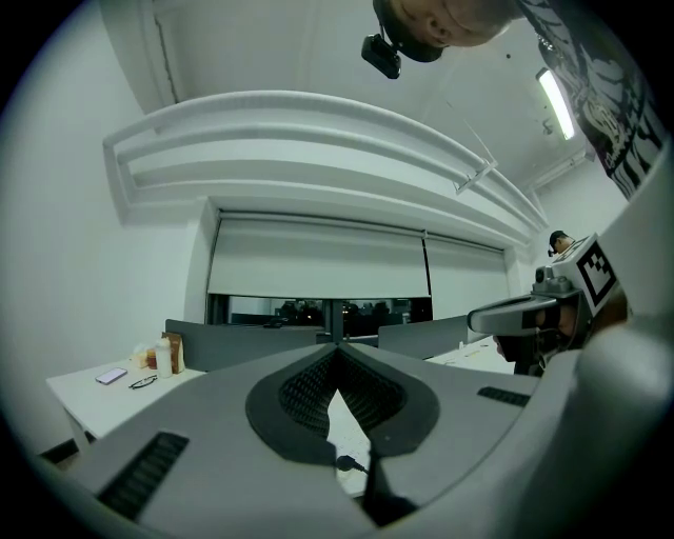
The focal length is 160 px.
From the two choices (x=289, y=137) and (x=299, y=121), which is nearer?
(x=289, y=137)

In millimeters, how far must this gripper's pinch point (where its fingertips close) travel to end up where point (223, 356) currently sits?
817

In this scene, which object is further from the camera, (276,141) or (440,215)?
(440,215)

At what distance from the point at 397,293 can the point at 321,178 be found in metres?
1.026

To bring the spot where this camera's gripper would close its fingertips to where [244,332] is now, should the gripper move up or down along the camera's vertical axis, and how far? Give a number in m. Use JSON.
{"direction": "down", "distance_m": 0.245}

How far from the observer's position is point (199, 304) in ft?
2.665

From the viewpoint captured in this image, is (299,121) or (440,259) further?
(440,259)

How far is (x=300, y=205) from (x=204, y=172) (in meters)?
0.744

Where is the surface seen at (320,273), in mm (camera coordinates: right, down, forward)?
(-102, 35, 1098)

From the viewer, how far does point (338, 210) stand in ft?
3.582

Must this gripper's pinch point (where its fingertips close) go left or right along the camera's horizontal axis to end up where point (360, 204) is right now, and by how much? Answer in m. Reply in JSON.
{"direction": "right", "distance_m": 0.167}

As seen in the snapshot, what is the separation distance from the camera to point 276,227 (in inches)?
43.21

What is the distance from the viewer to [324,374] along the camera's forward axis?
90 mm

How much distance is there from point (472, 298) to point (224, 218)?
2.438m

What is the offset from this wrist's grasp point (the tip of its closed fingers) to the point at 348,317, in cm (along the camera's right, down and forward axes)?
(8.7, 31.6, 104.9)

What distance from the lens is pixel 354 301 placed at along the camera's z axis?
46.65 inches

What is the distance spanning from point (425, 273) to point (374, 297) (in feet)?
1.879

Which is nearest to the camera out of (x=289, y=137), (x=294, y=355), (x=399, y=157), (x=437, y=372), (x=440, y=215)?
(x=437, y=372)

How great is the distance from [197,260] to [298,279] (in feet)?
2.163

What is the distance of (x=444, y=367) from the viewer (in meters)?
0.064

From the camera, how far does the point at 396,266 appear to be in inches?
49.16

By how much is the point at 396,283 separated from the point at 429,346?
0.528m

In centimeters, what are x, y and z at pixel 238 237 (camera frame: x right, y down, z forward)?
(-68.8, -22.0, 102.0)

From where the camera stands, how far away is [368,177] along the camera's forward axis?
1026mm

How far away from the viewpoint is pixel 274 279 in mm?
1017

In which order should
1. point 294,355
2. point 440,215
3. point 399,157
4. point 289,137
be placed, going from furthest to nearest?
1. point 440,215
2. point 399,157
3. point 289,137
4. point 294,355

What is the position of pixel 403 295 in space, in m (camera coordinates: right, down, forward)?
(0.548, 0.218, 1.206)
